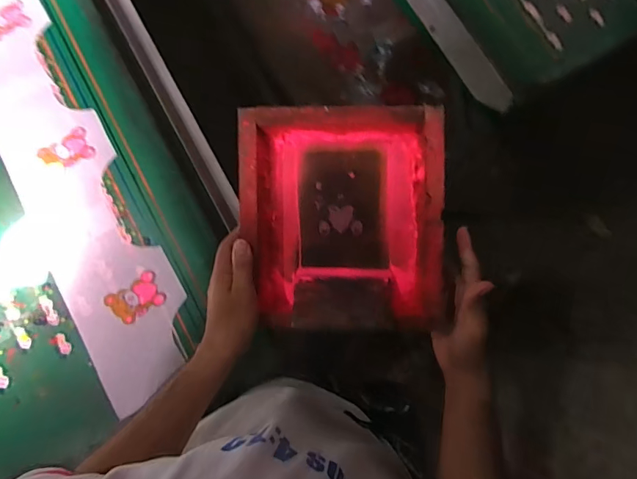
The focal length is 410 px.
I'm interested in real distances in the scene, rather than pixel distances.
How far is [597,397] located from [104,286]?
2.845 feet

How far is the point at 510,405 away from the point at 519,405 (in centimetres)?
1.9

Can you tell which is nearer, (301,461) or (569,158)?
(301,461)

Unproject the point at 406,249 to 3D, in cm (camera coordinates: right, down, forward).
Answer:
(11.3, 1.3, 52.4)

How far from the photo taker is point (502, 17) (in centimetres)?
79.6

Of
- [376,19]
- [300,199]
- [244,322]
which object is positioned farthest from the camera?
[376,19]

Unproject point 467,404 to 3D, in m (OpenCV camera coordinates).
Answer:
(0.173, 0.191, 0.475)

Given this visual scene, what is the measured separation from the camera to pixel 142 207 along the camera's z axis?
0.697 metres

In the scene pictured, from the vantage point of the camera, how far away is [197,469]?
0.937 ft

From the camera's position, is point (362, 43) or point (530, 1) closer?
point (530, 1)

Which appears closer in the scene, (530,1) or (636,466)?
(636,466)

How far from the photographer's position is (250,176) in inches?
18.89

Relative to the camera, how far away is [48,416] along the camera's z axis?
2.070 feet

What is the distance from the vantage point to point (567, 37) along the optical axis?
0.770 meters

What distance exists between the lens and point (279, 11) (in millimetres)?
1922

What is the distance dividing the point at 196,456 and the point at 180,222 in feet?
1.519

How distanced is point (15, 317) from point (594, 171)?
1855mm

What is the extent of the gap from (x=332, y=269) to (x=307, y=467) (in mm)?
240

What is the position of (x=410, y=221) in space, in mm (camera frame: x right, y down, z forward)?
(116, -23, 519)

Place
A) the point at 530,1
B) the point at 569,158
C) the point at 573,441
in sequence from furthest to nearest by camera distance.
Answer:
the point at 569,158
the point at 530,1
the point at 573,441

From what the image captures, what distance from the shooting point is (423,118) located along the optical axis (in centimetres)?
46.7

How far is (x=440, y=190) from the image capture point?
47.1 cm

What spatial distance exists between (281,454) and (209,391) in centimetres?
15.9
